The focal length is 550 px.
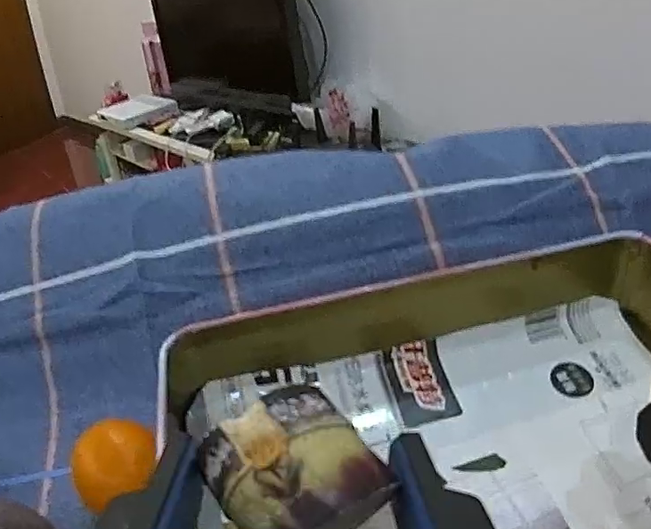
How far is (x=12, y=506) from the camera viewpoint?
0.132 metres

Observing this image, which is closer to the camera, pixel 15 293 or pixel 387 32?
pixel 15 293

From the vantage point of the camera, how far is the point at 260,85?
1.563m

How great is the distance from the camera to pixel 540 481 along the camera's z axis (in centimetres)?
16.3

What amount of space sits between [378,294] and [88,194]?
153mm

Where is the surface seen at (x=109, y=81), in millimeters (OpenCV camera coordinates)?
(-1226, -1082, 2866)

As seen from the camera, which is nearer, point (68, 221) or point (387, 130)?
point (68, 221)

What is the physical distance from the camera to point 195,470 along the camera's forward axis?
0.107m

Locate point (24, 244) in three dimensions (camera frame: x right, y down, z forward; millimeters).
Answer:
(-144, -12, 235)

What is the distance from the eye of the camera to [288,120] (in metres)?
1.459

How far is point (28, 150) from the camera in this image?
3.617m

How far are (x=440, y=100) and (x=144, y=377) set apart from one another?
1223mm

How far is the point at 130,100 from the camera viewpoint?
6.909ft

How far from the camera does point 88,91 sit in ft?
10.553

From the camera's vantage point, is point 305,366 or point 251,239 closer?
point 305,366

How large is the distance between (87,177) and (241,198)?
298.1 centimetres

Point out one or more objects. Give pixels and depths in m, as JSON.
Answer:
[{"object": "paper-lined tin tray", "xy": [399, 313], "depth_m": 0.206}]

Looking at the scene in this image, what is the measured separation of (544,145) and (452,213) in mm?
73
